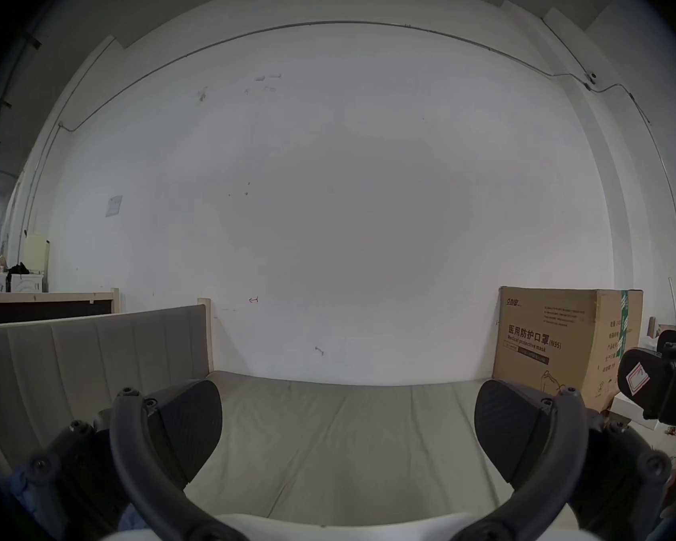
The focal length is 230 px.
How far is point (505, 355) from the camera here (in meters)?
0.870

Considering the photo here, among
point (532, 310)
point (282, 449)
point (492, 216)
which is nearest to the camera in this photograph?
point (282, 449)

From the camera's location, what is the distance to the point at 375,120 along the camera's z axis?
106.7 cm

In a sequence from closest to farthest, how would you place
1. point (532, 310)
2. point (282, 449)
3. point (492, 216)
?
1. point (282, 449)
2. point (532, 310)
3. point (492, 216)

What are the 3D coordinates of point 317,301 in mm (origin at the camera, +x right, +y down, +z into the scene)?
(-94, 141, 1035)

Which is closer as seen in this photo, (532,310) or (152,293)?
(532,310)

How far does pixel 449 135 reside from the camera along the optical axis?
3.405ft

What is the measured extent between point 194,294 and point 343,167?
3.358 ft

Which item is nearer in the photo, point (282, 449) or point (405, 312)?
point (282, 449)

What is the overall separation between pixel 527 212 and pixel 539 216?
111mm

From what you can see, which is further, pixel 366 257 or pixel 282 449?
pixel 366 257

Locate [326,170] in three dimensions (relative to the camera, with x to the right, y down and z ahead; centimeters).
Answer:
(-5.9, -49.6, 106.6)

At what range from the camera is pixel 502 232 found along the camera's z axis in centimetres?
99.5

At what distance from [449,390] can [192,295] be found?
4.531 feet

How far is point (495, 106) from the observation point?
1027mm

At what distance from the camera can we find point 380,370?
999mm

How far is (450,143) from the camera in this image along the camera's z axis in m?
1.035

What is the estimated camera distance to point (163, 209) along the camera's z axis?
3.677 ft

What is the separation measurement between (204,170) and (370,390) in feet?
4.833

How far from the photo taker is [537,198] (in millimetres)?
984

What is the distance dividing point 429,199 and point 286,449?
1170mm

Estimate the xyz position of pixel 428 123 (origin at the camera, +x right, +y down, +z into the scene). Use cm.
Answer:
(50.0, -83.8, 104.9)

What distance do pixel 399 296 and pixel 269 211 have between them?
74.5 centimetres
